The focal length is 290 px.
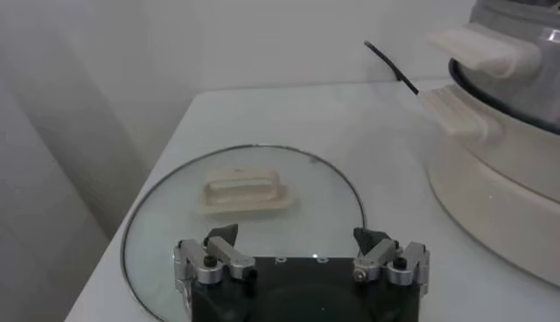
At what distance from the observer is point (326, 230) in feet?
1.06

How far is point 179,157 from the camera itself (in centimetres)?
44.4

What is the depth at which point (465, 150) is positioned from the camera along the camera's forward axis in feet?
0.96

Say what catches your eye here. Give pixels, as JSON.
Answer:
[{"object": "glass lid", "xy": [167, 219]}]

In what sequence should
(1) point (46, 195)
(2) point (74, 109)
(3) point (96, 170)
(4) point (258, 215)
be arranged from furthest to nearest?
(3) point (96, 170), (2) point (74, 109), (1) point (46, 195), (4) point (258, 215)

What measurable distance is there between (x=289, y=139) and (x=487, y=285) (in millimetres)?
314

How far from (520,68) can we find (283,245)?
10.06 inches

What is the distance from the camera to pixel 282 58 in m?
0.60

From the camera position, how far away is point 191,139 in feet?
1.58

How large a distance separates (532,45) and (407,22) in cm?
40.2

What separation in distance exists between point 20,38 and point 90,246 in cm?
45.8

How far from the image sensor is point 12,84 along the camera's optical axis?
616 mm

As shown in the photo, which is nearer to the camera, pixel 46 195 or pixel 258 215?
pixel 258 215

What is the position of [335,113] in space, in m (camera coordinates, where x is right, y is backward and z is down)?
(0.100, -0.534, -0.091)

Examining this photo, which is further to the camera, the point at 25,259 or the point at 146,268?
the point at 25,259

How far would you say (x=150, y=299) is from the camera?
0.880ft

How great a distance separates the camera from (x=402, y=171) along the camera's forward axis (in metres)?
0.40

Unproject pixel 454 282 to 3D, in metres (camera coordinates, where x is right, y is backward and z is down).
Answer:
(0.167, -0.274, 0.115)
